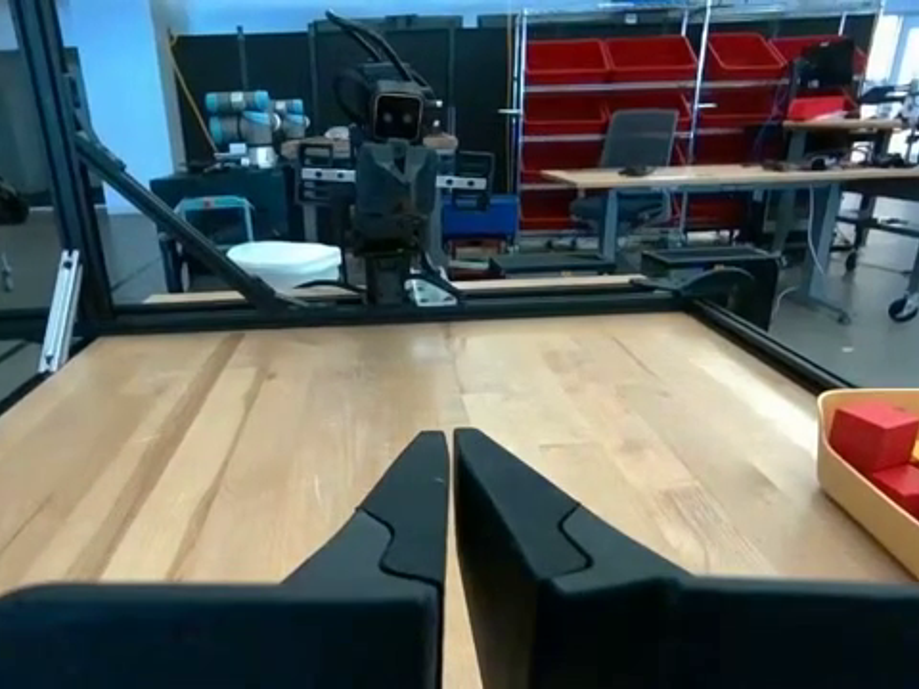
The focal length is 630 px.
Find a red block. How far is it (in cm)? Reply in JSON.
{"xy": [874, 429], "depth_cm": 36.0}
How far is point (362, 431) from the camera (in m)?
0.505
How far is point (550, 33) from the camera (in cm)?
404.8
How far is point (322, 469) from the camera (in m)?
0.453
